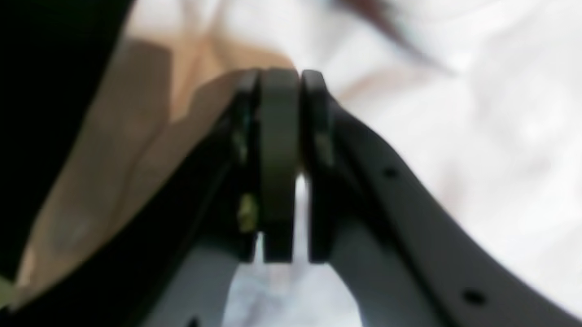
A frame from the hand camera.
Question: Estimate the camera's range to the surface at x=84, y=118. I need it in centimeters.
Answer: The depth of the surface at x=84, y=118 is 12.6 centimeters.

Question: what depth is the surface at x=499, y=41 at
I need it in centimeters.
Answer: The surface at x=499, y=41 appears at a camera distance of 12.4 centimeters.

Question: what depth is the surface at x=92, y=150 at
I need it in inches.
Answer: Seen from the camera, the surface at x=92, y=150 lies at a depth of 5.1 inches.

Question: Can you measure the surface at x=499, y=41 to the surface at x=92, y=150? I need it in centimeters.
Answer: The segment joining the surface at x=499, y=41 and the surface at x=92, y=150 has a length of 12.0 centimeters.

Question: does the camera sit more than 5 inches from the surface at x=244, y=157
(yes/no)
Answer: no

